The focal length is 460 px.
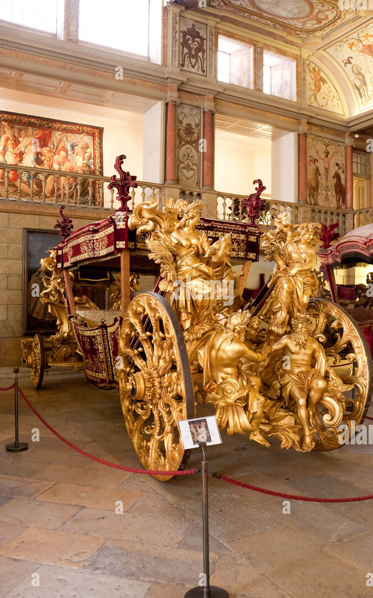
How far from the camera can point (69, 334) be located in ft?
22.5

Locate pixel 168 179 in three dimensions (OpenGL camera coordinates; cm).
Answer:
(-46, 312, -1227)

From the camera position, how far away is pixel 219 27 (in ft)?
43.9

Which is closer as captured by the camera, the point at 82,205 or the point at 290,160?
the point at 82,205

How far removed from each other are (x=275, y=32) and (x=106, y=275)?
1060cm

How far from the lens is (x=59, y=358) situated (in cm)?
698

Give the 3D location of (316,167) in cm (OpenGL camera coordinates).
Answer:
(420, 421, -1492)

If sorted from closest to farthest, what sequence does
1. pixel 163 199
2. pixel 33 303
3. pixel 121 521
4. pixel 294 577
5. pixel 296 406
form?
pixel 294 577 → pixel 121 521 → pixel 296 406 → pixel 33 303 → pixel 163 199

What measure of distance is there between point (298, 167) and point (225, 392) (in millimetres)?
12718

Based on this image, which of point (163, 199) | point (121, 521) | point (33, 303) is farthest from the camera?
point (163, 199)

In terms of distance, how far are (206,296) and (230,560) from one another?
173cm

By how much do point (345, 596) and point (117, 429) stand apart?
10.8ft

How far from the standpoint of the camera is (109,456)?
13.3 feet

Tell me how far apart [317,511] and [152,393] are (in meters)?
1.40

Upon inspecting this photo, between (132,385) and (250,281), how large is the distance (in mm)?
10478

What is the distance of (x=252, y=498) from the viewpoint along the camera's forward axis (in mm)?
3114

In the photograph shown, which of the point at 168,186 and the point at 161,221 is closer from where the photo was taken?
the point at 161,221

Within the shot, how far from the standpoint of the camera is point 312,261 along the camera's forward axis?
355 cm

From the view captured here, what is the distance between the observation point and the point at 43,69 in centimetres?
1085

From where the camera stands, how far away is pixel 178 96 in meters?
12.7

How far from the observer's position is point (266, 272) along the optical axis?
14.1 meters

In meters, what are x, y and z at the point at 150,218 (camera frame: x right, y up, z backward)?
(-0.28, 0.62, -3.64)
